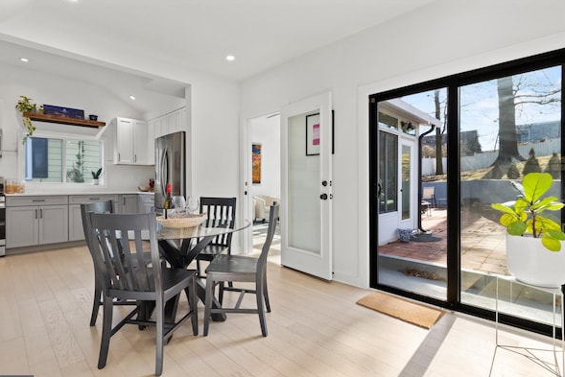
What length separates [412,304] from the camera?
2763mm

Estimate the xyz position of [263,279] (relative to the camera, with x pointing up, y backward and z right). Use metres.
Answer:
(-0.72, -2.37, -0.15)

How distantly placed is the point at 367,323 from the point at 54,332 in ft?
7.83

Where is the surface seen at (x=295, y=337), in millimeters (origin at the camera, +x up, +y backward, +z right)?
(-1080, -2177, 95)

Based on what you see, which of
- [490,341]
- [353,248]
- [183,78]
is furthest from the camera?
[183,78]

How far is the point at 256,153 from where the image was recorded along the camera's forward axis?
26.9 feet

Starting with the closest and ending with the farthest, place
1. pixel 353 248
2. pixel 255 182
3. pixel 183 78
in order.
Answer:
pixel 353 248 < pixel 183 78 < pixel 255 182

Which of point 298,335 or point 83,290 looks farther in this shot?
point 83,290

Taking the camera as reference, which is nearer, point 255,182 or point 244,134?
point 244,134

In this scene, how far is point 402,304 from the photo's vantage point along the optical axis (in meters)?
2.76

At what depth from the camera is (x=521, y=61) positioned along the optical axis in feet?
7.40

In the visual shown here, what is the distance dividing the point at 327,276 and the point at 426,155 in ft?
5.42

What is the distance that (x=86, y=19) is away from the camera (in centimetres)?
292

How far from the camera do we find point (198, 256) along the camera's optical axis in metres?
2.75

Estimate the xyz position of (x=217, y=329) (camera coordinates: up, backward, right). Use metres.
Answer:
(-1.08, -2.27, -0.50)

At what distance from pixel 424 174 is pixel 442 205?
0.48m

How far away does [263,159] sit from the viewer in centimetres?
840

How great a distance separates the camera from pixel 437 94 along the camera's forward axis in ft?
9.35

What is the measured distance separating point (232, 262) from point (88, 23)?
2794mm

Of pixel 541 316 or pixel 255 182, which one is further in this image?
pixel 255 182

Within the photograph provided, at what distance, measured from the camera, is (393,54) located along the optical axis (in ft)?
9.62

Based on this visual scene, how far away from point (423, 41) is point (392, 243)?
94.7 inches

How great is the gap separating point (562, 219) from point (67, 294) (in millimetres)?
4230
